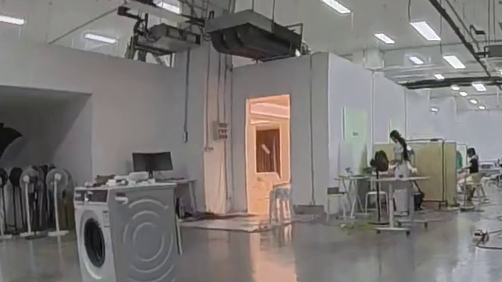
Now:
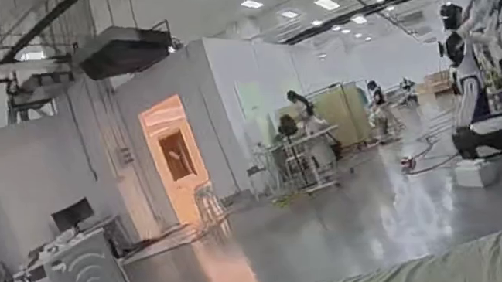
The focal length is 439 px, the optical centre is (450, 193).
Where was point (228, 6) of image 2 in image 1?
[362, 32]
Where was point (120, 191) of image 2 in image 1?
[204, 160]
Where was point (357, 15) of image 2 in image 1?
[478, 82]
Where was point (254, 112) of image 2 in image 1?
[353, 137]
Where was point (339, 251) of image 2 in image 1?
out of view
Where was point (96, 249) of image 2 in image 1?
[161, 198]
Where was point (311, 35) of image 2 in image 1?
[430, 86]
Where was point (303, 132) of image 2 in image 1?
[392, 172]
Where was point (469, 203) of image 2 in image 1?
out of view
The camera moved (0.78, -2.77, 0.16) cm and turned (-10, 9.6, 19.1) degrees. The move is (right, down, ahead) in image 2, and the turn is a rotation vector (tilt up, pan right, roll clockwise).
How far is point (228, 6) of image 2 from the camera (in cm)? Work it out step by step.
Match in image 1: (362, 32)
Lens distortion: too large to triangulate
Depth ≈ 694.5 cm
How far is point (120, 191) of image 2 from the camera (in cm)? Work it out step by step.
Match in image 1: (204, 160)
Lens distortion: too large to triangulate
Depth ≈ 620.7 cm
